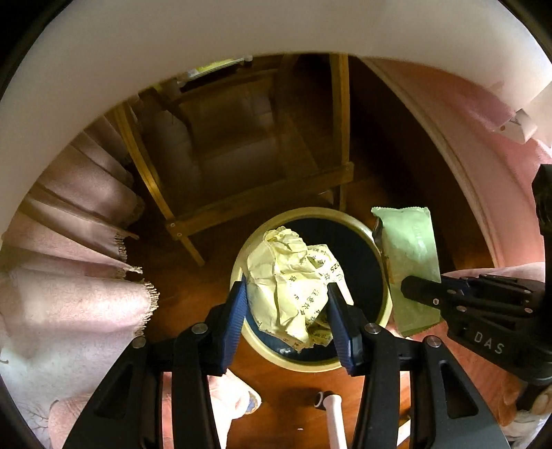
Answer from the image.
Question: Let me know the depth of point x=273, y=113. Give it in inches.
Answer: 26.3

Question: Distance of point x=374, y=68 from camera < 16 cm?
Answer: No

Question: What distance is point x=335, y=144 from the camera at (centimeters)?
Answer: 41.7

